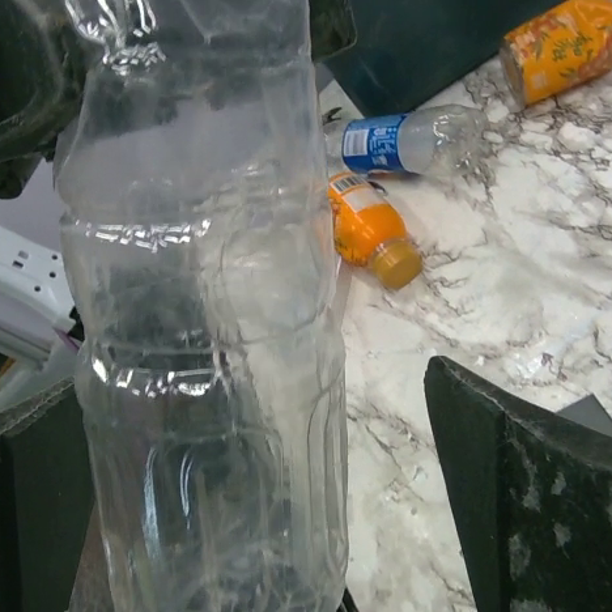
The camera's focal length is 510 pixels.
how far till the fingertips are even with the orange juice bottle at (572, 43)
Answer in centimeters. Moving straight along its axis, the tool tip reaches the level of the orange juice bottle at (572, 43) after 35.3 cm.
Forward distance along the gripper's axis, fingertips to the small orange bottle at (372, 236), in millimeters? The fingertips would draw level with the small orange bottle at (372, 236) after a forward move of 249 mm.
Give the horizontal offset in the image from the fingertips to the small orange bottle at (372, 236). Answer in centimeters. Laterally, the small orange bottle at (372, 236) lies away from the gripper tips by 7.5 cm right.
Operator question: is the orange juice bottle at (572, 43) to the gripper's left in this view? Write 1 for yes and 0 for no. 0
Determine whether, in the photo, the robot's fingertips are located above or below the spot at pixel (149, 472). The robot's fingertips appear above the spot at pixel (149, 472) in the photo.
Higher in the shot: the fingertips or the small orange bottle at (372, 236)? In the shot, the small orange bottle at (372, 236) appears higher than the fingertips.
